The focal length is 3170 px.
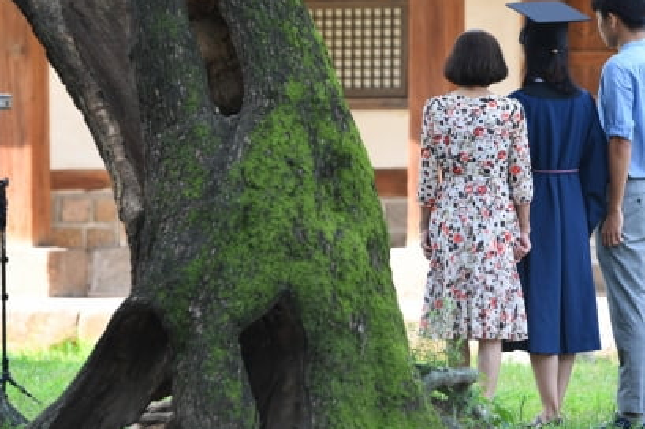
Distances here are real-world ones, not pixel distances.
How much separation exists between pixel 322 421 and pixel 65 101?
17167 millimetres

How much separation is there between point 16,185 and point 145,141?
14.0m

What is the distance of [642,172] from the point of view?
1198 centimetres

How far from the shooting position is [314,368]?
8729 millimetres

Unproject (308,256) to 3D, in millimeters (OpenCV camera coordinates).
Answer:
(-39, 115, 8733)

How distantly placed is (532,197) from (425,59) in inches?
343

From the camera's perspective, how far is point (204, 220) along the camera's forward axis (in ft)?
28.7

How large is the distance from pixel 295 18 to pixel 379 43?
1614 centimetres

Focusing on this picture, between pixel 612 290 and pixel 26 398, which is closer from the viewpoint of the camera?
pixel 612 290

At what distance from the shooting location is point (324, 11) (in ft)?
82.6

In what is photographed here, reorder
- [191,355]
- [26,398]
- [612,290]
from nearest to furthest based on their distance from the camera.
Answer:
[191,355] < [612,290] < [26,398]

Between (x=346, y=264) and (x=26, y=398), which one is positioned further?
(x=26, y=398)

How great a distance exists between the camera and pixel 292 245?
8.72 metres

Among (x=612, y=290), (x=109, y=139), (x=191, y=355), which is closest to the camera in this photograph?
(x=191, y=355)

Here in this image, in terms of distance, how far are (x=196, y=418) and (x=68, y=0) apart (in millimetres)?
2160

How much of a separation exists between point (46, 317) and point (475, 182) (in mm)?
8799

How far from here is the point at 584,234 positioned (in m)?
12.1

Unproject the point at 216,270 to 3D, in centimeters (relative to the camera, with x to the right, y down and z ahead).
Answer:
(-29, 15, 858)

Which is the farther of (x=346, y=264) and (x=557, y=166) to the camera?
(x=557, y=166)

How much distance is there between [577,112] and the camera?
12036 mm

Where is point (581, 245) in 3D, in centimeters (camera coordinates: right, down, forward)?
(99, 12, 1214)

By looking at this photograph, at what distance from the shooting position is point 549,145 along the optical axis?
12072mm

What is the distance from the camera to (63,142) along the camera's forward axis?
25.8m
